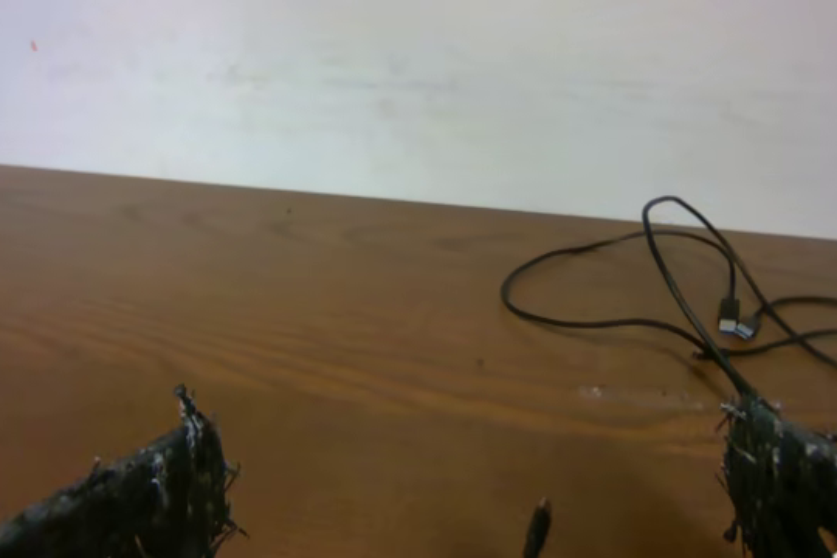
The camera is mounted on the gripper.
distance camera the small plug at [729, 303]
(a) 44.8 cm
(b) 68.8 cm
=> (a) 44.8 cm
Does the end effector have to travel left to line up with the small plug at [729, 303]?
(a) No
(b) Yes
=> (a) No
